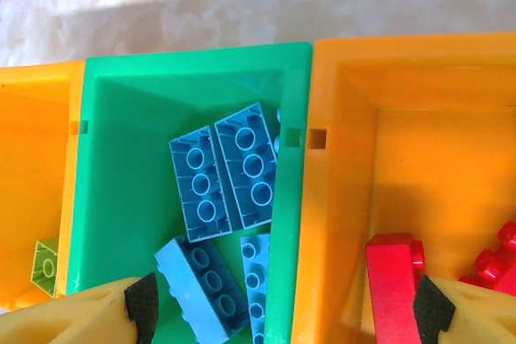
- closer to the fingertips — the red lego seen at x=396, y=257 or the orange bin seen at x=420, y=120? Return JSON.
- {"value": "red lego"}
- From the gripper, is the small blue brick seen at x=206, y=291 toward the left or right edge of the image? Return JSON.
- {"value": "left"}
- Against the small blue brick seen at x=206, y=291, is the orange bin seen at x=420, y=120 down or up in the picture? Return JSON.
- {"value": "up"}
